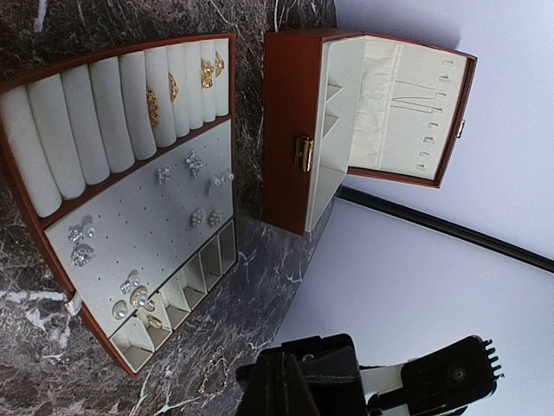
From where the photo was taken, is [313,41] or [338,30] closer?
[313,41]

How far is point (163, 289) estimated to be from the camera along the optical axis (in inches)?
8.27

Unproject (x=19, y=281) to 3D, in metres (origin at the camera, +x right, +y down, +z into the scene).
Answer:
(-0.130, 0.037, 0.112)

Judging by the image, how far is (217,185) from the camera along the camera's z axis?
221mm

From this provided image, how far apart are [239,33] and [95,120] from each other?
15.4 cm

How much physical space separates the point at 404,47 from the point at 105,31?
386 millimetres

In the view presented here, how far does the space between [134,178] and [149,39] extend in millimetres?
82

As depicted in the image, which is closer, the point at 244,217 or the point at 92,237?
the point at 92,237

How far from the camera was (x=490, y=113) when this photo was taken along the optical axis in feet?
1.389

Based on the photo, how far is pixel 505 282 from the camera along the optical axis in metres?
0.687

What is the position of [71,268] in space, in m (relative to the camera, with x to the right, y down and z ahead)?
(-0.096, 0.029, 0.119)

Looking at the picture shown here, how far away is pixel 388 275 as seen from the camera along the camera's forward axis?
78.7 centimetres

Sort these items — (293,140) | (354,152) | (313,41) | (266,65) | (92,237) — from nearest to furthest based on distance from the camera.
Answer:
(92,237)
(313,41)
(266,65)
(293,140)
(354,152)

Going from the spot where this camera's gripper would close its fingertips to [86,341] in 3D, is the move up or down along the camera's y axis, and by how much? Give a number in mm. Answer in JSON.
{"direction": "down", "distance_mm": 38}

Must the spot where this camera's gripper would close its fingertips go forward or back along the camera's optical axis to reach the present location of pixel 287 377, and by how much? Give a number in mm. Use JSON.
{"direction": "back", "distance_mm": 19}

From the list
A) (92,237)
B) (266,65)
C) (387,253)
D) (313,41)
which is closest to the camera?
(92,237)

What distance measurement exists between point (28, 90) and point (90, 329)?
141 mm

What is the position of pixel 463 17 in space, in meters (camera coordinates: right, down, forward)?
(0.286, -0.282, 0.310)

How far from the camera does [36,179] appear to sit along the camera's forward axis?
0.095 m

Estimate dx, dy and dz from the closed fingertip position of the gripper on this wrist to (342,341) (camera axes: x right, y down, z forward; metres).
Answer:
(0.044, 0.031, 0.082)

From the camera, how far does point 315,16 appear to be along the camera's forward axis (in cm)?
32.8

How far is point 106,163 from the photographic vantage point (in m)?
0.128

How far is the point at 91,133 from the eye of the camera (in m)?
0.114

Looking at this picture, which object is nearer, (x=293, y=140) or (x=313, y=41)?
(x=313, y=41)

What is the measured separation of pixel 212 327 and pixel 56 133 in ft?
1.002

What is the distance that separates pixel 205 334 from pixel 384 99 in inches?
16.13

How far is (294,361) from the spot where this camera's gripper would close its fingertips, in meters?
0.013
